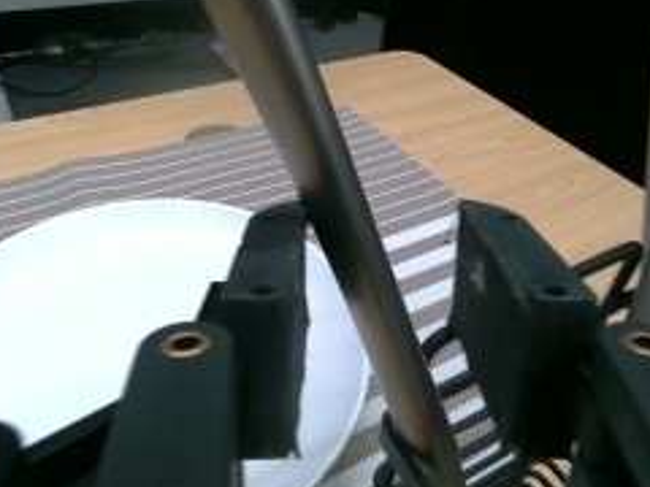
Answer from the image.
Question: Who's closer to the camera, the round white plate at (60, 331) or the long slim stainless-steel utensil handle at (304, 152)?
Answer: The long slim stainless-steel utensil handle is nearer the lens.

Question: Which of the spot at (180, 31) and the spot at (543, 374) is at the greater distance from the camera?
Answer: It would be the spot at (180, 31).

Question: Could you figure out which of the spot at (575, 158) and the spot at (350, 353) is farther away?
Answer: The spot at (575, 158) is the farther one.

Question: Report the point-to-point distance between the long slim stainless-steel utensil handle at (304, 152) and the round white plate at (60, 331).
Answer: roughly 239mm

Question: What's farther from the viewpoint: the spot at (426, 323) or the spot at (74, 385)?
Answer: the spot at (426, 323)

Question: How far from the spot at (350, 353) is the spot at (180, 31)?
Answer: About 2050mm, straight-line.

